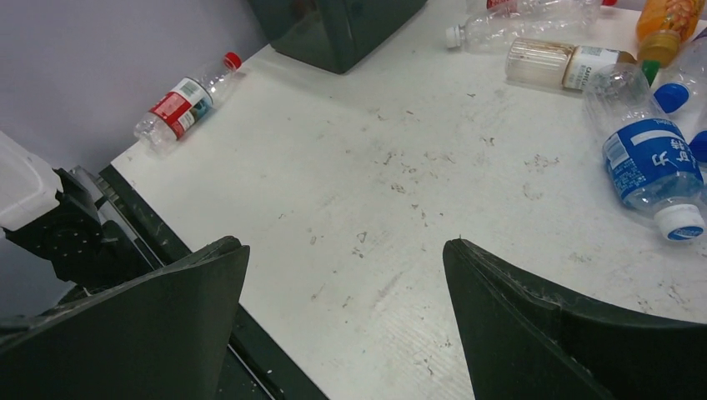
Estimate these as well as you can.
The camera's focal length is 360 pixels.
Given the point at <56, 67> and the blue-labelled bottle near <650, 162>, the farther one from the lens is the point at <56, 67>.
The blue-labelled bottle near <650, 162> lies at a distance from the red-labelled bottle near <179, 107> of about 62.8 cm.
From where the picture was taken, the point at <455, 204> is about 41.8 cm away.
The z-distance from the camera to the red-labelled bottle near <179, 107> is 59.0 cm.
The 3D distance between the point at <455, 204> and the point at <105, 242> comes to 40.5 cm.
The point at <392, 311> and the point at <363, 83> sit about 38.1 cm from each other.
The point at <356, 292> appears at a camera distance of 38.3 cm.
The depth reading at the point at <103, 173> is 62.3 cm.
